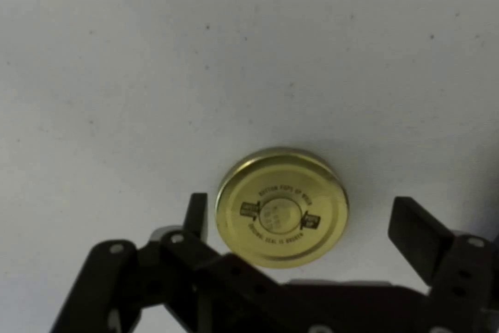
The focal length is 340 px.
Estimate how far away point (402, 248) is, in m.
0.150
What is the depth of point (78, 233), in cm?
18.6
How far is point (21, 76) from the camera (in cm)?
15.4
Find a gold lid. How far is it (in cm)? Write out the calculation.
Location: (282, 205)
Opposite edges: (216, 207), (347, 207)
Size in pixels = 347 - 216 = 131 px
Physical size ≈ 6.5 cm
Distance = focal length * physical size / size in pixels = 340 * 6.5 / 131 = 16.9 cm
